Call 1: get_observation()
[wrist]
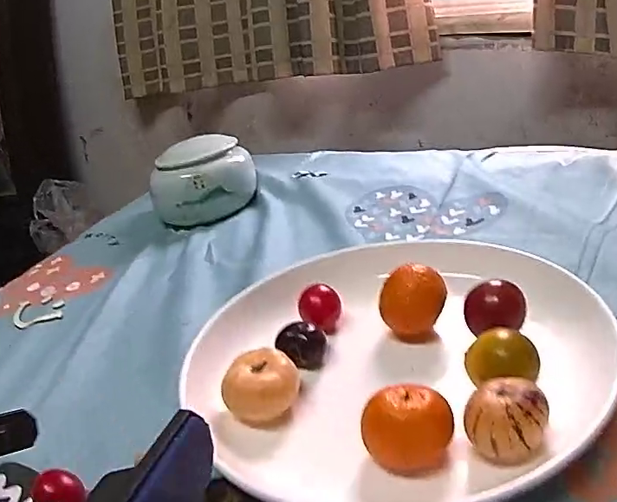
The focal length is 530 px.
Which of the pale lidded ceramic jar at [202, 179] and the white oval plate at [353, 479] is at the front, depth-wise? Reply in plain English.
Between the white oval plate at [353, 479] and the pale lidded ceramic jar at [202, 179], the nearer to the camera turns out to be the white oval plate.

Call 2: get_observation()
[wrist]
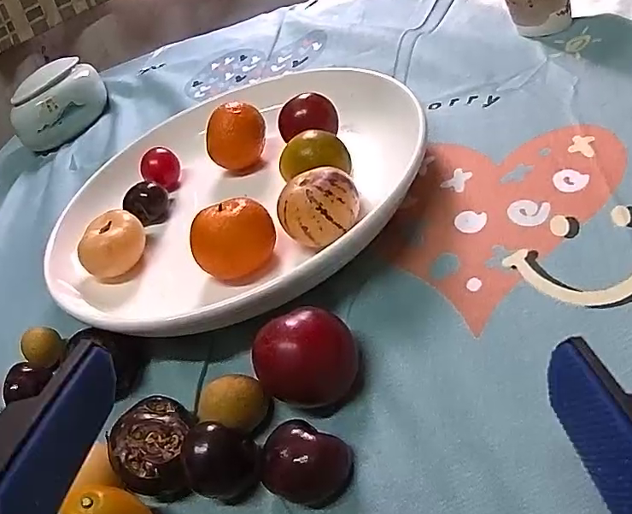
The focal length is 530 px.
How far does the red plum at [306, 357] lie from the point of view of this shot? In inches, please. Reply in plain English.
The depth of the red plum at [306, 357] is 7.6in.

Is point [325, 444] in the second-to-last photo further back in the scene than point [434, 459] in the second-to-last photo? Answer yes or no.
yes

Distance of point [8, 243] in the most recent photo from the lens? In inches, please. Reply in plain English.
Point [8, 243] in the most recent photo is at a depth of 17.2in.

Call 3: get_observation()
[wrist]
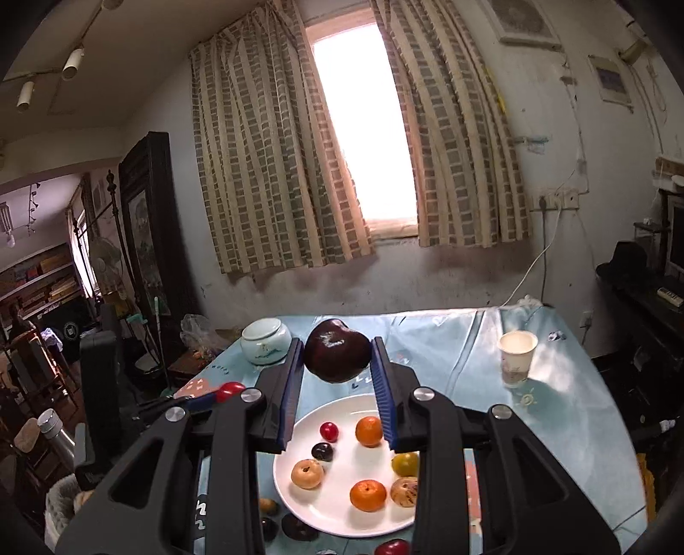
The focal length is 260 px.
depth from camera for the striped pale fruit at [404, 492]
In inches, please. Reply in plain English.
In this image, the depth of the striped pale fruit at [404, 492] is roughly 8.8in.

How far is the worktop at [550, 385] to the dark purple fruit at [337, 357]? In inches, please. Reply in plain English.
The vector from the worktop at [550, 385] to the dark purple fruit at [337, 357] has a length of 17.2in.

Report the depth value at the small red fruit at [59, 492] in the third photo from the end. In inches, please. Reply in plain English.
The small red fruit at [59, 492] in the third photo from the end appears at a camera distance of 9.9in.

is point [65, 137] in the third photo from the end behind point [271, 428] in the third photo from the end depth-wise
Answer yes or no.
yes

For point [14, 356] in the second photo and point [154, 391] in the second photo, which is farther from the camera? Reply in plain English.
Measured from the camera, the farther of point [14, 356] in the second photo and point [154, 391] in the second photo is point [14, 356] in the second photo.

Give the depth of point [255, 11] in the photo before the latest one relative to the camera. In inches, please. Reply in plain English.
The picture puts point [255, 11] in the photo before the latest one at a depth of 44.6in.

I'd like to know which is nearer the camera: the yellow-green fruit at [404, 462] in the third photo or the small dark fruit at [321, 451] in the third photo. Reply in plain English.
For the yellow-green fruit at [404, 462] in the third photo versus the small dark fruit at [321, 451] in the third photo, closer to the camera is the yellow-green fruit.

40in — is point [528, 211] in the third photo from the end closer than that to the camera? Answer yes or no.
yes

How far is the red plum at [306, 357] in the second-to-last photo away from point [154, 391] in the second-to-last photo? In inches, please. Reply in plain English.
The distance separating the red plum at [306, 357] in the second-to-last photo and point [154, 391] in the second-to-last photo is roughly 3.8in.

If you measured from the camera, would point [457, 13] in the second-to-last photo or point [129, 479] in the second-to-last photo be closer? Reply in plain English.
Between point [129, 479] in the second-to-last photo and point [457, 13] in the second-to-last photo, the nearer to the camera turns out to be point [129, 479] in the second-to-last photo.

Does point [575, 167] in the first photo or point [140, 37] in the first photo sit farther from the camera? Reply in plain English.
Between point [575, 167] in the first photo and point [140, 37] in the first photo, the one lying at greater depth is point [140, 37] in the first photo.

